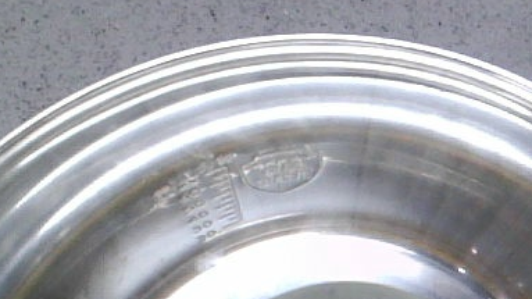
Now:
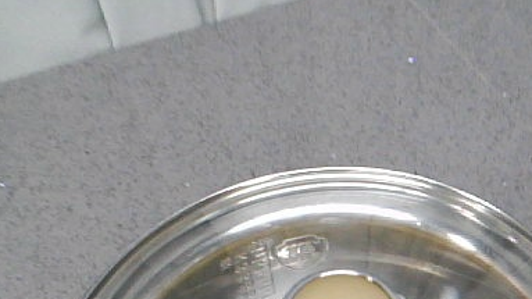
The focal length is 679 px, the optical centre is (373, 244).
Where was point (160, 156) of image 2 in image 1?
out of view
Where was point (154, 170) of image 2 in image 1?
[73, 1]
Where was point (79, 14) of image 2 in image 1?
out of view
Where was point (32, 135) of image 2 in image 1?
out of view
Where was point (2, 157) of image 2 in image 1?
out of view
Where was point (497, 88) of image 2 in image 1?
out of view
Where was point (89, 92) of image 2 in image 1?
out of view
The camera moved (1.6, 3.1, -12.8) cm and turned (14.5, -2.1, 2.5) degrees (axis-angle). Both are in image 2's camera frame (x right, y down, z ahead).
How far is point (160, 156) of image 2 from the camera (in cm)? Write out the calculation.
Match in image 1: out of view, so can't triangulate
Depth by eye ~ 54.5 cm
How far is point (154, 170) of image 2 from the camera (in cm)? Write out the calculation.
Match in image 1: (73, 1)
Lens distortion: small
With the camera's turn undone = (73, 1) rotated by (-14.5, 2.1, -2.5) degrees = (111, 196)
Parallax in x = 111 - 154 = -43 px
Pixels from centre = 111 - 373 = -262 px
Depth = (focal length * move right - pixels from centre * move ahead) / parallax = (679 * 1.6 - (-262) * (-12.8)) / (-43) = (1086.4 - 3353.6) / (-43) = -2267.2 / (-43) = 52.7 cm
